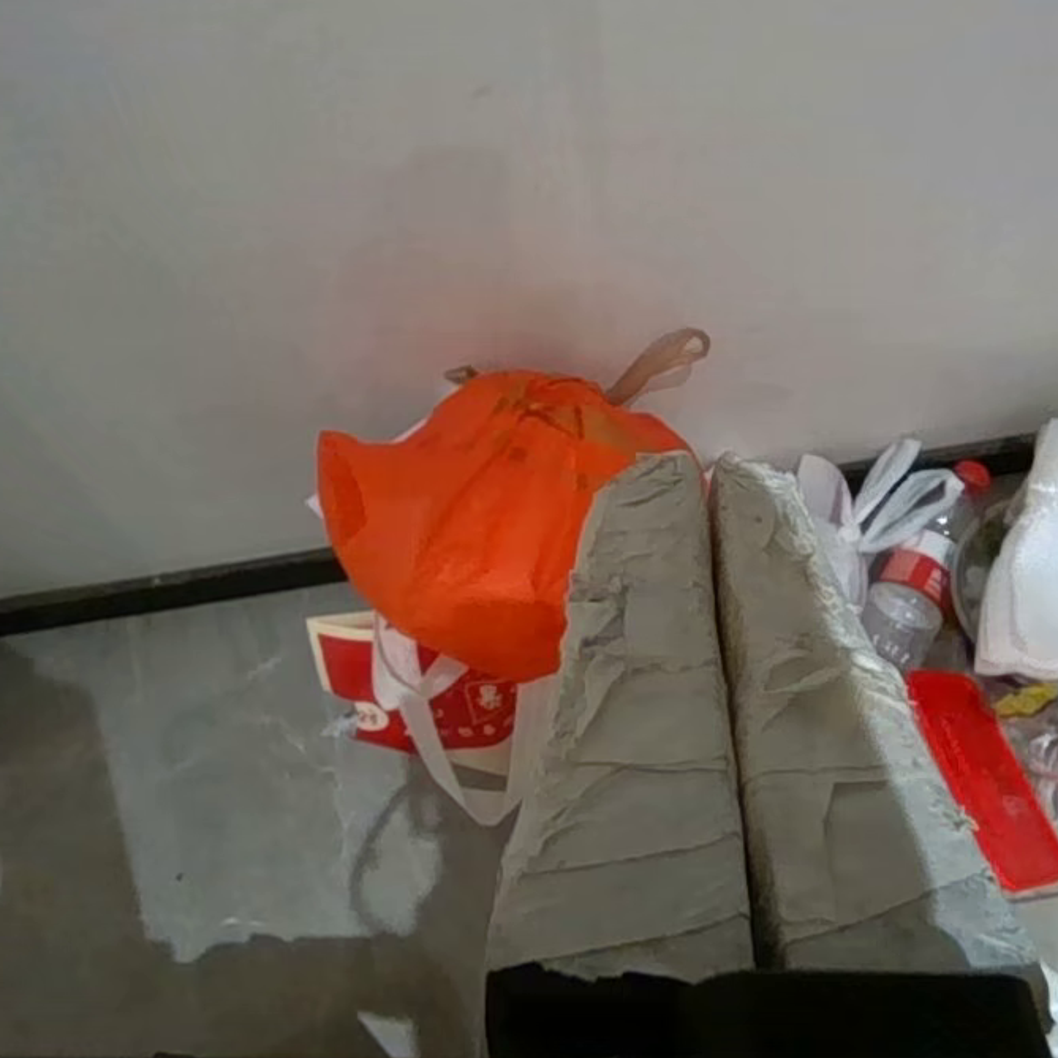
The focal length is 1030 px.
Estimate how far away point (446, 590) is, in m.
0.578
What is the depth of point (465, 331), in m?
0.669
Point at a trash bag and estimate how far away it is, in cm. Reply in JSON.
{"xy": [453, 502], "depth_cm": 58.8}
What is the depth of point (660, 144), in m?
0.557
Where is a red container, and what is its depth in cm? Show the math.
Location: (1022, 846)
Edges: (928, 671), (1044, 887)
Span in pixels = √((1044 - 928)² + (887 - 671)²) = 245 px
Real span ≈ 17.0 cm
Depth = focal length · real span / span in pixels = 1030 · 17.0 / 245 = 71.5 cm
